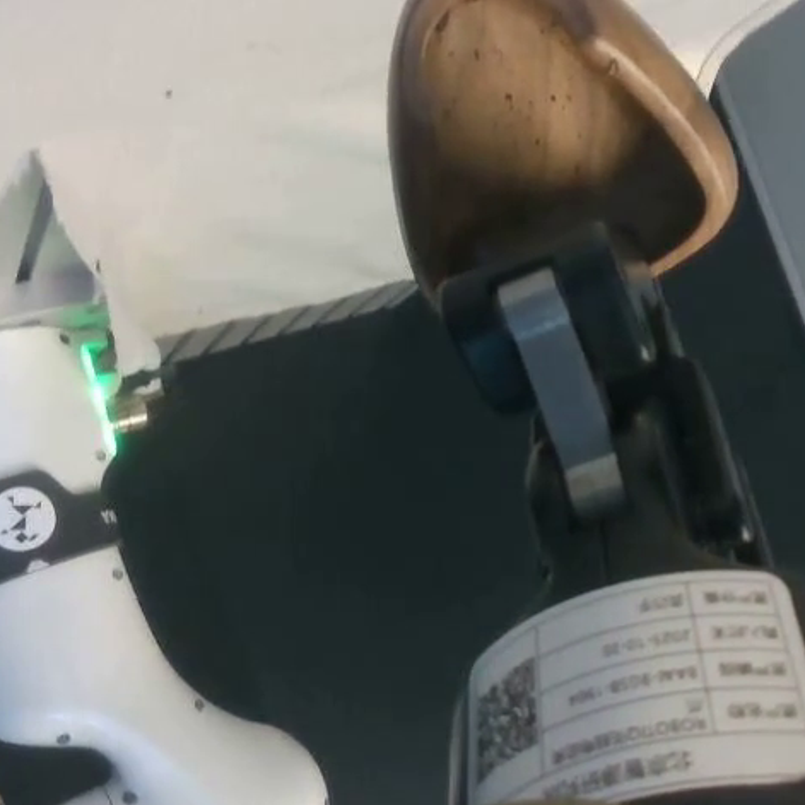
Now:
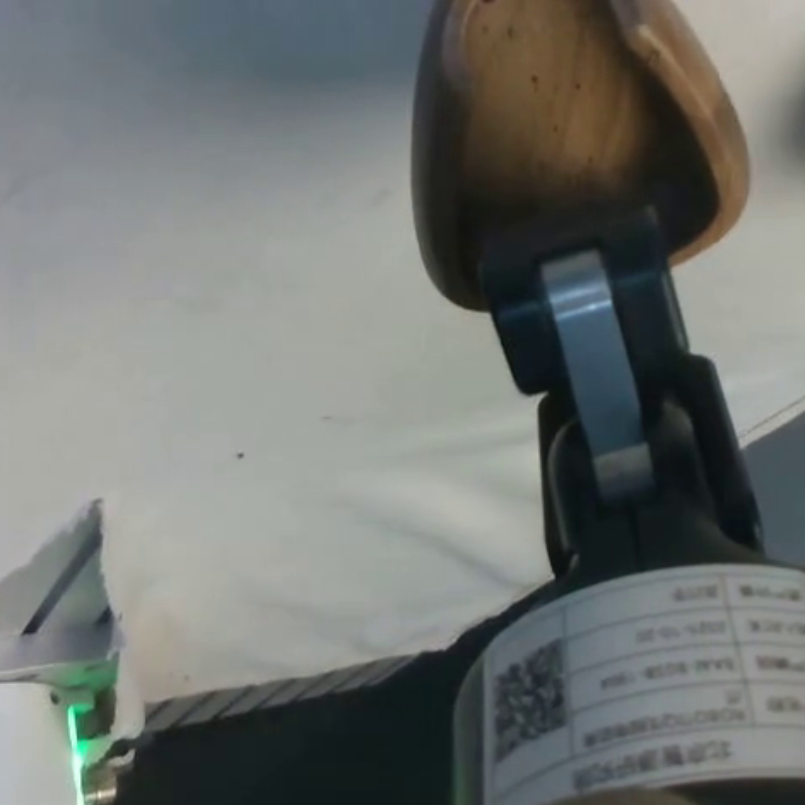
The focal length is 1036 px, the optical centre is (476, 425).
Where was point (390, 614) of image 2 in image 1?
[387, 239]
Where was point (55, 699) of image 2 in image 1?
[65, 340]
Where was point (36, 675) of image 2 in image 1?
[40, 320]
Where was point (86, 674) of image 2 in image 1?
[89, 315]
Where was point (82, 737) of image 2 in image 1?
[100, 372]
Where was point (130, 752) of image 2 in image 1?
[155, 382]
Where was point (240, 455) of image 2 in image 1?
[168, 92]
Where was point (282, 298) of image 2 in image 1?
out of view
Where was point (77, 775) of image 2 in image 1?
[100, 405]
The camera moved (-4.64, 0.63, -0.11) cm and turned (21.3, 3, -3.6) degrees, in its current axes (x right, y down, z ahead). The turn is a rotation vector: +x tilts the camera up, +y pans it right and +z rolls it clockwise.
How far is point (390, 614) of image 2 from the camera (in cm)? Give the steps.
Match in image 1: (387, 239)
Lens distortion: small
Without the rotation = (387, 239) rotated by (-21.3, -3, 3.6) degrees = (331, 621)
Disparity in x = 331 - 390 = -59 px
Pixels from centre = 331 - 476 = -145 px
Depth = (focal length · move right - pixels from centre · move ahead) / disparity = (1036 · (-4.64) - (-145) · (-0.11)) / (-59) = (-4807.04 - 15.95) / (-59) = -4822.99 / (-59) = 81.7 cm
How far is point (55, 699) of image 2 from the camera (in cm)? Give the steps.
Match in image 1: (65, 340)
Lens distortion: small
Without the rotation = (65, 340) rotated by (-21.3, -3, 3.6) degrees = (-22, 707)
Disparity in x = -22 - 55 = -77 px
Pixels from centre = -22 - 476 = -498 px
Depth = (focal length · move right - pixels from centre · move ahead) / disparity = (1036 · (-4.64) - (-498) · (-0.11)) / (-77) = (-4807.04 - 54.78) / (-77) = -4861.82 / (-77) = 63.1 cm
